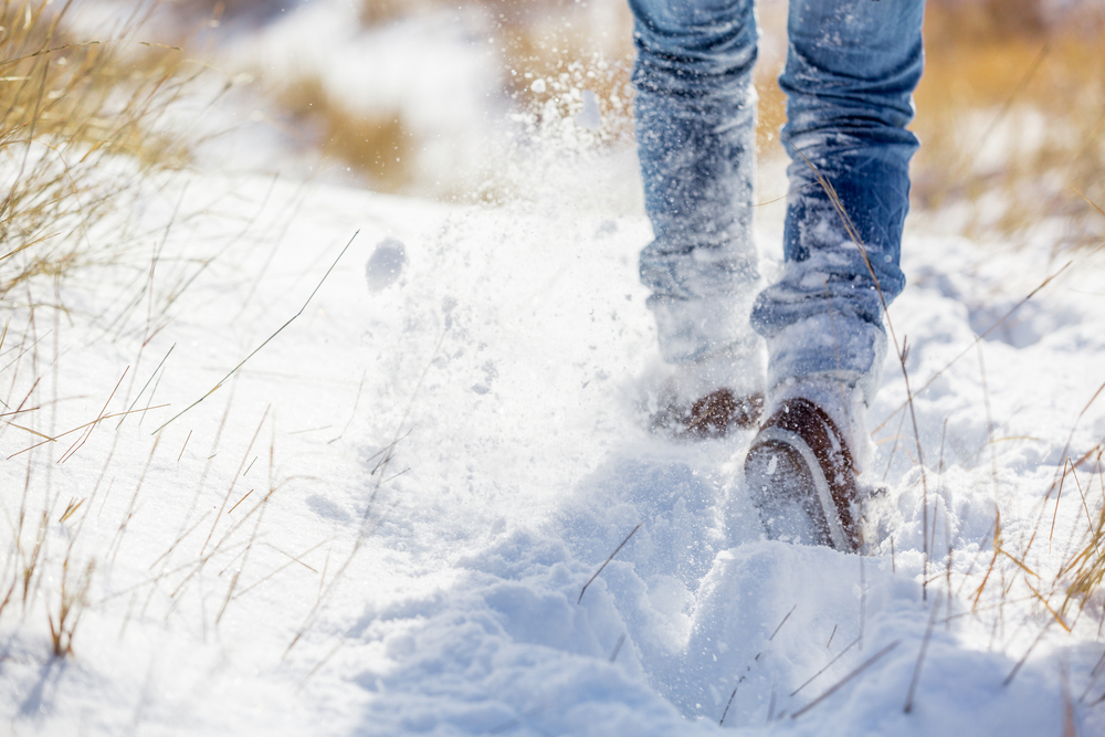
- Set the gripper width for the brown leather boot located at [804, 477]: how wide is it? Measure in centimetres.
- 11.7 centimetres
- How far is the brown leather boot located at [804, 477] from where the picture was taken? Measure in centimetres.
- 88.6 centimetres
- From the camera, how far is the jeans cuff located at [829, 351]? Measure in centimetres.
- 95.5 centimetres
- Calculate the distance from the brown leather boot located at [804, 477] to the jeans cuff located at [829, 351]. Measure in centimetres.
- 16.0 centimetres
